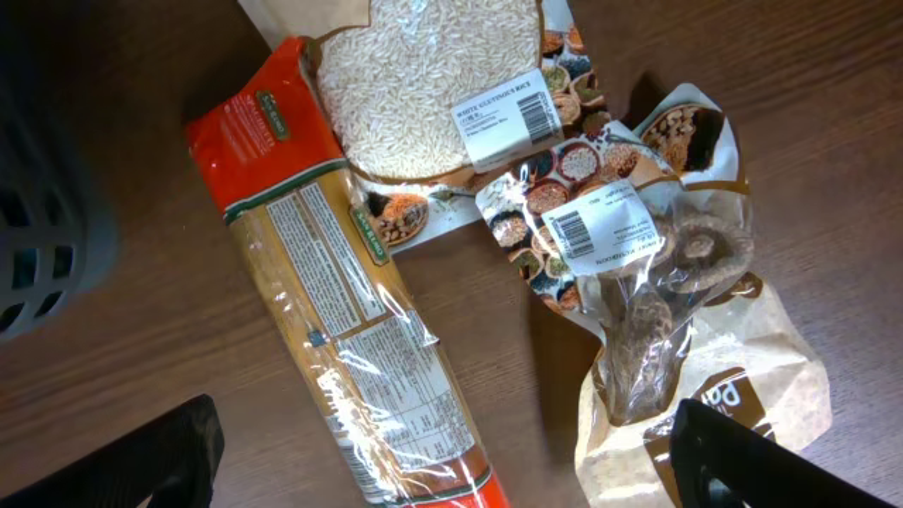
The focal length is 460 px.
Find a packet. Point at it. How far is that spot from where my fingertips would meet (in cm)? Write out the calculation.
Where the fingertips would meet: at (446, 420), depth ≈ 9.5 cm
Packet: at (364, 350), depth ≈ 23.6 cm
Ahead = object depth - fingertip depth = 23.6 - 9.5 = 14.1 cm
Right of the fingertips ≈ -4.2 cm
Down from the fingertips ≈ 1.6 cm
Straight-line distance = √(ahead² + right² + down²) = √(14.1² + (-4.2)² + 1.6²) = 14.8 cm
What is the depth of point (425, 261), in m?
0.275
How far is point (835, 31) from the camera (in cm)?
25.3
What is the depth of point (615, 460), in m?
0.262
